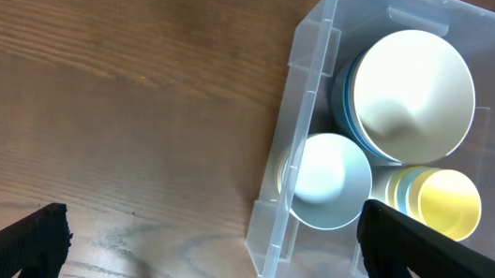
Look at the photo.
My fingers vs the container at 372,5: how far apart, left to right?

Best guess: 21 centimeters right.

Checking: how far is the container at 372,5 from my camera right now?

Looks like 39 centimeters.

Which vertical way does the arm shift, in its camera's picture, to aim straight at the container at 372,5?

Head up to aim at the container at 372,5.

